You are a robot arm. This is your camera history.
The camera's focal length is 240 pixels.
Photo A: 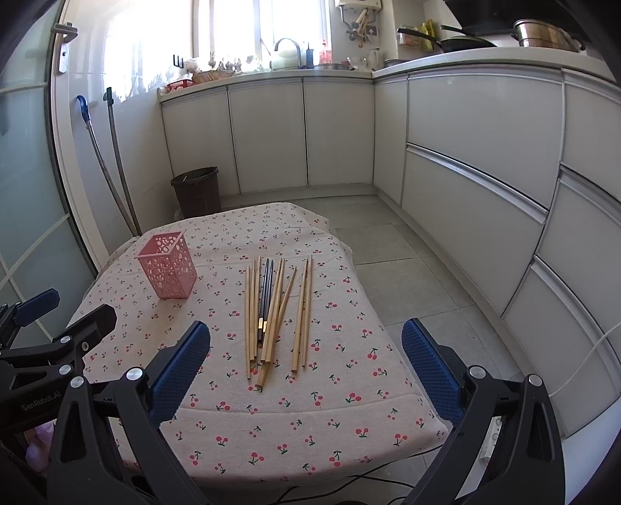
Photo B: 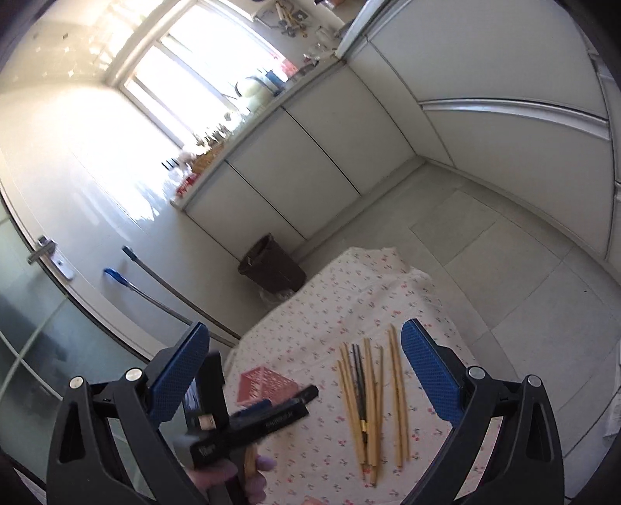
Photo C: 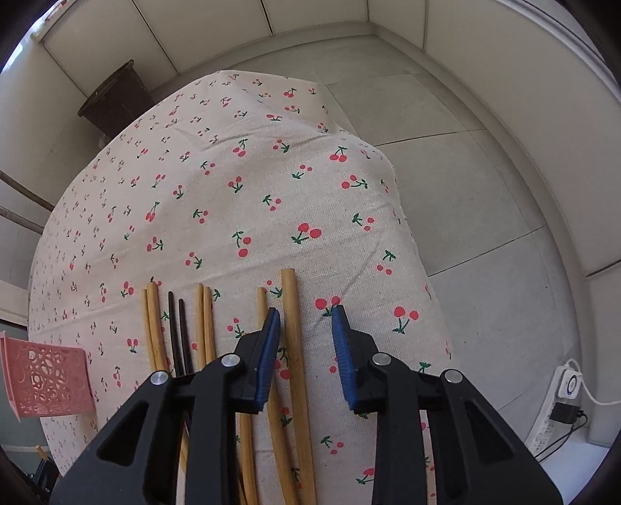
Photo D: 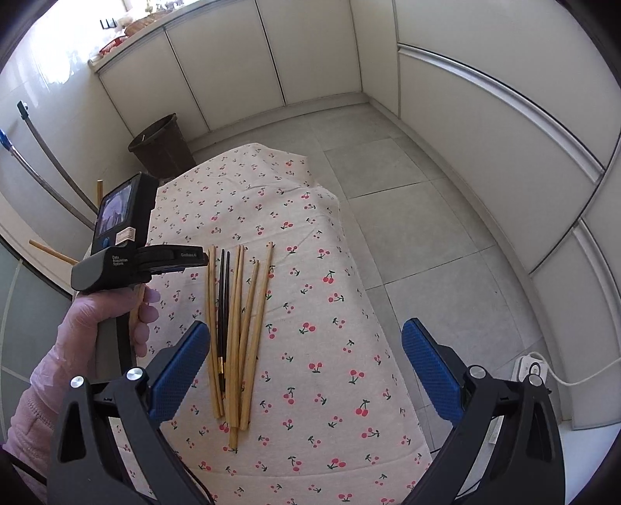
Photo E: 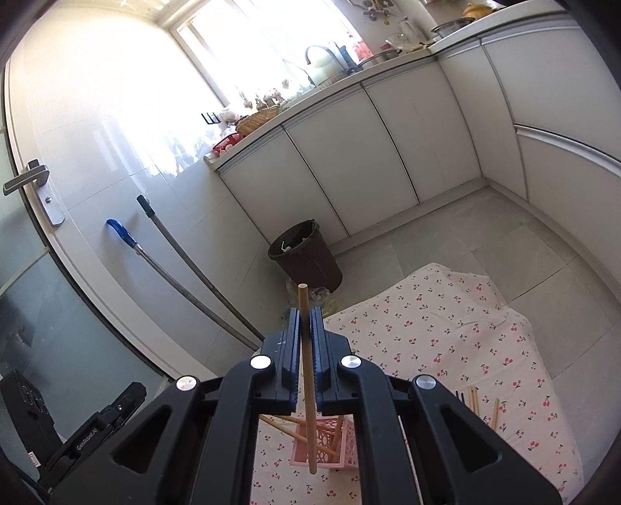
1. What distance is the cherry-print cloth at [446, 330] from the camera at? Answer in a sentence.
The camera sees the cherry-print cloth at [446, 330] at a depth of 358 mm.
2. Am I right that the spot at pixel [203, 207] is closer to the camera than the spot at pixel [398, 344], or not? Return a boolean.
false
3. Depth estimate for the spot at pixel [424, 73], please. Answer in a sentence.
The spot at pixel [424, 73] appears at a camera distance of 731 mm.
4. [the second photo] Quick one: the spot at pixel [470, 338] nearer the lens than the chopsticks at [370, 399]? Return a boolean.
false
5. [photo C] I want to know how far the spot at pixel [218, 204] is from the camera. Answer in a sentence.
From where the picture was taken, the spot at pixel [218, 204] is about 159 mm away.
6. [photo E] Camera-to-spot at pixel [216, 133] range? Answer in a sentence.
The distance from the camera to the spot at pixel [216, 133] is 1242 mm.
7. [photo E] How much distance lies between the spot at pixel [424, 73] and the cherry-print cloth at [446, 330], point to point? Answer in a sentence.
distance from the spot at pixel [424, 73] to the cherry-print cloth at [446, 330] is roughly 1052 mm
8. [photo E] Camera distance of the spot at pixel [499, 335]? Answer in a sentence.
Measured from the camera, the spot at pixel [499, 335] is 287 mm away.
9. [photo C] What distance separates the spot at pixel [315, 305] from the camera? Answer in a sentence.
Relative to the camera, the spot at pixel [315, 305] sits at a depth of 128 mm.
